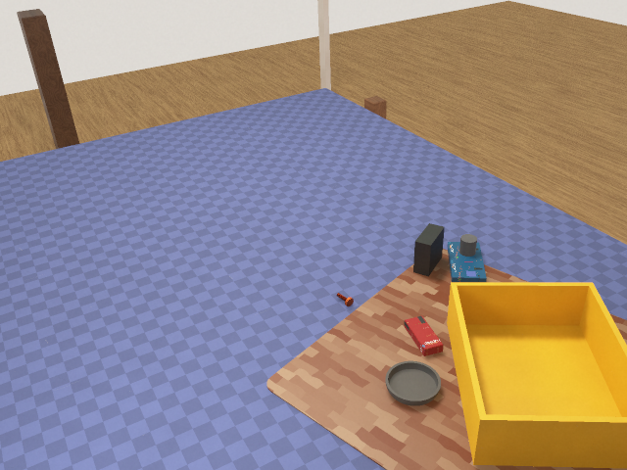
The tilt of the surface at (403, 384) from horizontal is 0°.
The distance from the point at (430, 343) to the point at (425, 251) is 176 millimetres.
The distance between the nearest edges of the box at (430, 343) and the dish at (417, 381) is 24 millimetres.
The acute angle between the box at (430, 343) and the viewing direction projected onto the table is 16°.
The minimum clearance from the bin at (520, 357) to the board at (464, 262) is 92 millimetres.
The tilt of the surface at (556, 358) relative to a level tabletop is 0°.
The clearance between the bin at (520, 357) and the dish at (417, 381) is 23 millimetres.
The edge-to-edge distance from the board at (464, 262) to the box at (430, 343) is 110 millimetres.
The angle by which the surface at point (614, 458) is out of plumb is 0°.
